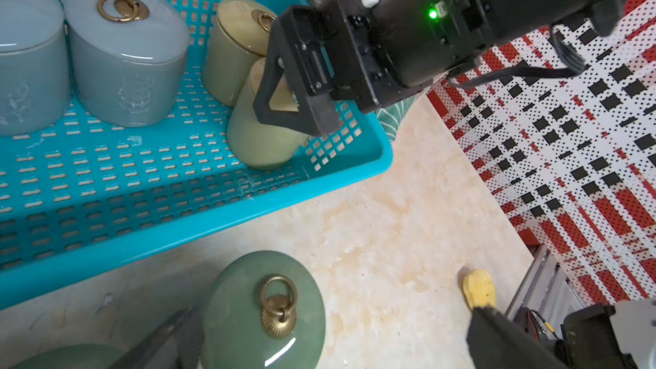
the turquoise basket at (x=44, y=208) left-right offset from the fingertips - Left by 8.2 inches
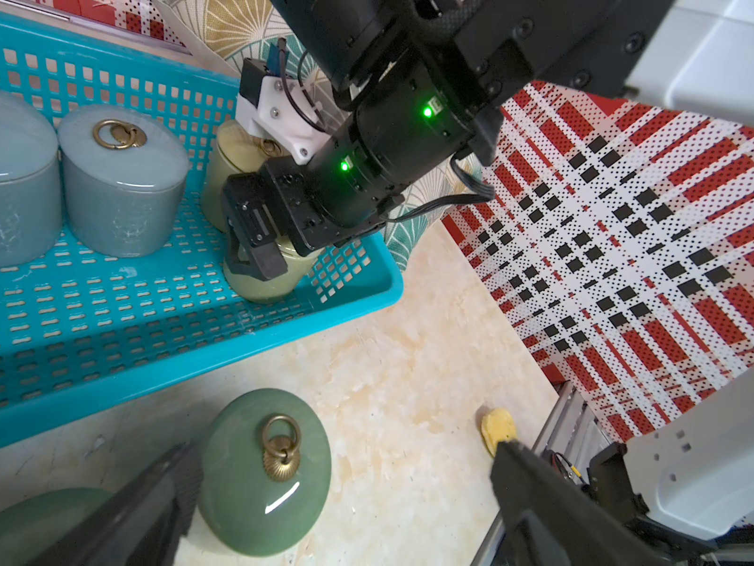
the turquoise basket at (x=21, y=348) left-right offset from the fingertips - Left by 8.5 inches
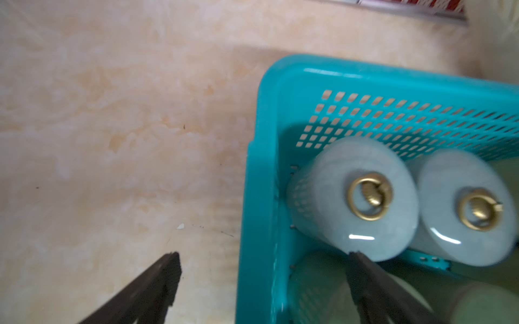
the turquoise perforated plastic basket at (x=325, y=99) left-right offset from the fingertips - Right by 2.0 inches
